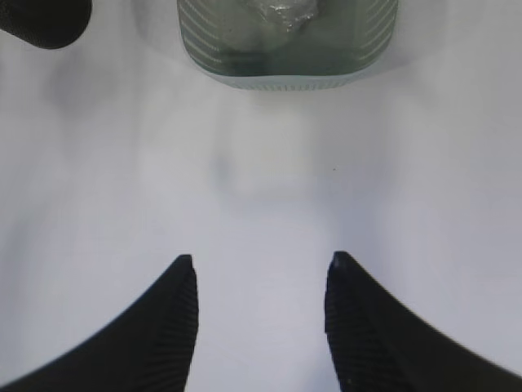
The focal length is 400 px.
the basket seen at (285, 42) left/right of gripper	right
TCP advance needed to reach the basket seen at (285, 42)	28 centimeters
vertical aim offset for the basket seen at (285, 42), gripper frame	up: 4 centimeters
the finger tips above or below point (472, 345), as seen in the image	above
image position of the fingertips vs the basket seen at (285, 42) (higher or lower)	lower
